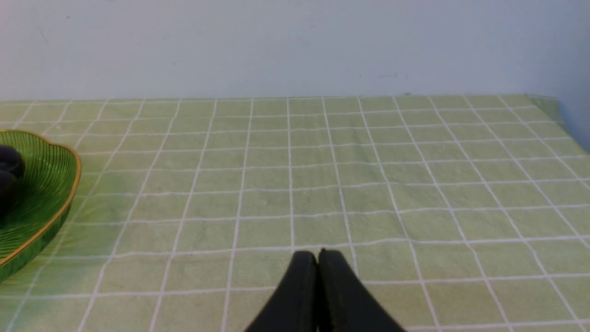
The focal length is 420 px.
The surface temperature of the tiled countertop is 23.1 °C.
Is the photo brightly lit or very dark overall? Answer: Fairly brightly lit
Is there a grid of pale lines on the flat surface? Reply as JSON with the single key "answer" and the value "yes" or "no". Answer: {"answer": "yes"}
the depth at the spot at pixel (422, 267)? Roughly is fine. Answer: Around 36 cm.
Estimate the true distance between the spot at pixel (530, 146) and the plate at pixel (42, 193). Roughly is fine. Answer: Around 54 cm.
What's the depth of the plate at pixel (42, 193) in this frame? Roughly is fine. Answer: Around 40 cm.
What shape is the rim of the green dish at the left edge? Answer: Round, curved
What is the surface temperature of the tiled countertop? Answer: 23.1 °C
